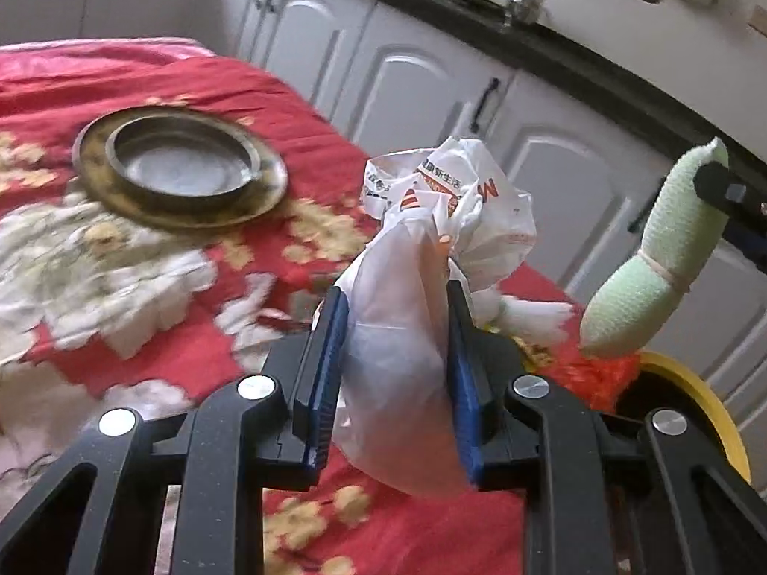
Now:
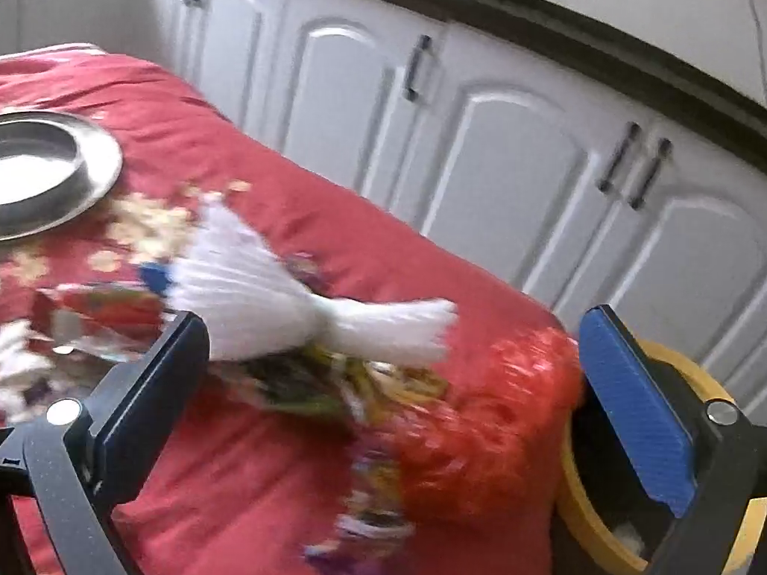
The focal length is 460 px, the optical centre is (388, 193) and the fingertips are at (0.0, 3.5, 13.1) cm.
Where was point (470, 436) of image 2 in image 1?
[585, 385]
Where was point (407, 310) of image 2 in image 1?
[543, 306]
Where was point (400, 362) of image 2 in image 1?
[535, 342]
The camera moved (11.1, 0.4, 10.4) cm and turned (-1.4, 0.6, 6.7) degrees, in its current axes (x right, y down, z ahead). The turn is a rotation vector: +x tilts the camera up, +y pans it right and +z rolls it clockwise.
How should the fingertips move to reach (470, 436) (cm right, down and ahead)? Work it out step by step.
Same point in image 1: (585, 385)
Lens distortion: too large to triangulate
Estimated depth ≈ 17.5 cm
Right of the camera ≈ 3.5 cm
Down from the camera ≈ 10.5 cm
Offset = (right, down, depth) − fingertips = (3.5, 10.5, 17.5) − (0.0, 3.5, 13.1) = (3.5, 7.0, 4.4) cm
Between the fingers? no
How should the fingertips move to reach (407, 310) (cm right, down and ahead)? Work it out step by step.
Same point in image 1: (543, 306)
Lens distortion: too large to triangulate
Estimated depth ≈ 21.9 cm
Right of the camera = (x − centre x) × depth / focal length = (407 − 388) × 21.9 / 460 = 0.9 cm
Down from the camera = (y − centre y) × depth / focal length = (310 − 193) × 21.9 / 460 = 5.6 cm
Offset = (right, down, depth) − fingertips = (0.9, 5.6, 21.9) − (0.0, 3.5, 13.1) = (0.9, 2.1, 8.8) cm
Between the fingers? no
